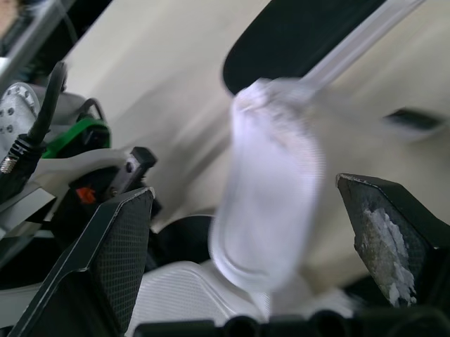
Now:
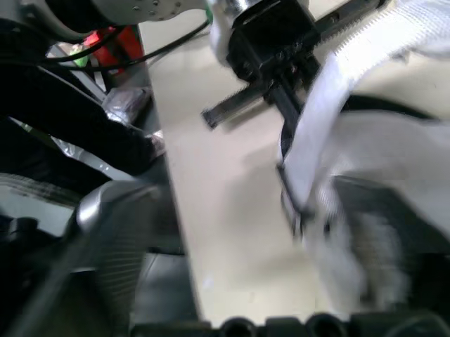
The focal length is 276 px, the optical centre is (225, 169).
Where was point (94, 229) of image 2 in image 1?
on the gripper
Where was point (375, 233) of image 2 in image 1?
on the gripper
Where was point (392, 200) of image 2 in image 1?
on the gripper
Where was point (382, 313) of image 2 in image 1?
on the gripper
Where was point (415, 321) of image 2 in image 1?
on the gripper
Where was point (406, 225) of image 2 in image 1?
on the gripper
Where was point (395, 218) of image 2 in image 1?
on the gripper
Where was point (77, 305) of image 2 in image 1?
on the gripper
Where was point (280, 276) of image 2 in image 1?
out of view
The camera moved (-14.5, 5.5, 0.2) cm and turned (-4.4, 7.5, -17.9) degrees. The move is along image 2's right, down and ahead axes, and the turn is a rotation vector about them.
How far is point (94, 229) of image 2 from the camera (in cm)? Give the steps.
Same point in image 1: it moves with the camera, so can't triangulate
Depth by eye ~ 7.0 cm
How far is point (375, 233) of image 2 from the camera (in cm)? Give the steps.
Same point in image 1: it moves with the camera, so can't triangulate
Depth by eye ~ 7.5 cm
